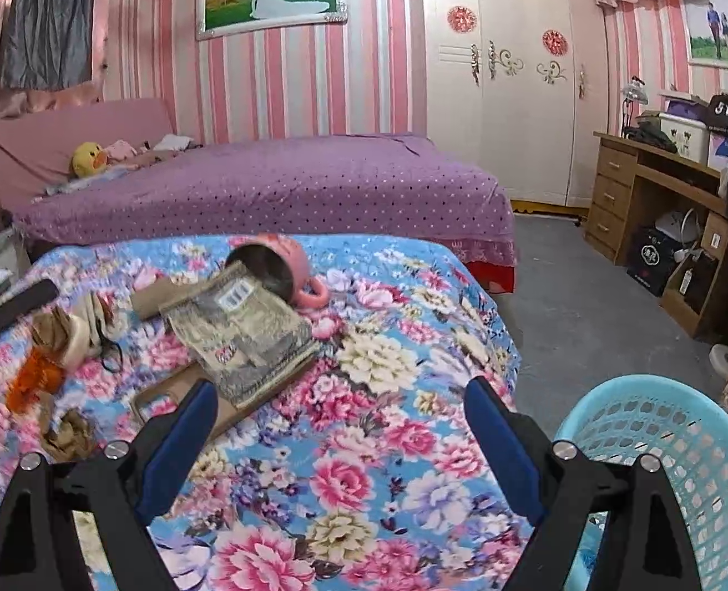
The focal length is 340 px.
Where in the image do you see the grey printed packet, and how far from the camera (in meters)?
(243, 341), 0.268 meters

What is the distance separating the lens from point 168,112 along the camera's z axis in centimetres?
245.6

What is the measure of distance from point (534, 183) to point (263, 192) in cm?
214.1

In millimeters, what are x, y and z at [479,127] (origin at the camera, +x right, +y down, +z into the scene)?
(826, -1155, 2086)

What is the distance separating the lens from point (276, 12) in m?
2.060

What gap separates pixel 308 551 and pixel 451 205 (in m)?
0.972

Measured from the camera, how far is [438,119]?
2.061 meters

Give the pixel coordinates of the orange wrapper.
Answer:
(33, 377)

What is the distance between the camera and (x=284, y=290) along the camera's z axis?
0.320 metres

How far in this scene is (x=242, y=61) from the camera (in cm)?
228.9

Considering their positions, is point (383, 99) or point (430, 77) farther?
point (383, 99)

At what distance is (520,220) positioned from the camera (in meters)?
2.190

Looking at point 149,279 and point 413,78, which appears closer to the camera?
point 149,279

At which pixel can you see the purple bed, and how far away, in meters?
[282, 186], 0.979 meters

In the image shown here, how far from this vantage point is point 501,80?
75.09 inches

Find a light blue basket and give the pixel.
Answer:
(671, 474)

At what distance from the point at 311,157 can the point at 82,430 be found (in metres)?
1.335

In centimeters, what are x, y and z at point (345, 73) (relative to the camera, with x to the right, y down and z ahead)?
(-12.4, -183.7, 240.3)

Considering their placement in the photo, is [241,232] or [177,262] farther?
[241,232]

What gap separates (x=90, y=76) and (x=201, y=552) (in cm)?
255.4

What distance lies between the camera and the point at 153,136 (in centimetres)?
223.6
